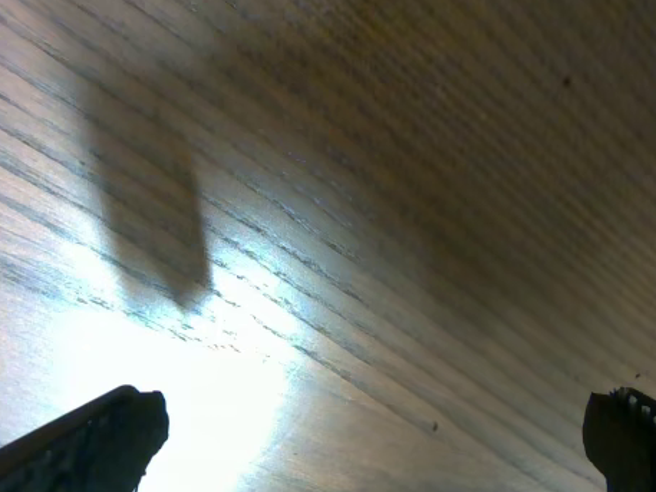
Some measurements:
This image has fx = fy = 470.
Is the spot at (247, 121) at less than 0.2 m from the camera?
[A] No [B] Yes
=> [B] Yes
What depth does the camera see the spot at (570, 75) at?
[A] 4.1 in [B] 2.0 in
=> [A] 4.1 in
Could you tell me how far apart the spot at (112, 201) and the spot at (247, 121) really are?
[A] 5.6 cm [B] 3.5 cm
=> [B] 3.5 cm
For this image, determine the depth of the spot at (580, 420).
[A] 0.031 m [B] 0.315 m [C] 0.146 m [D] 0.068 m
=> [C] 0.146 m
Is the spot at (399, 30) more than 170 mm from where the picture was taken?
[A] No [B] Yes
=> [A] No
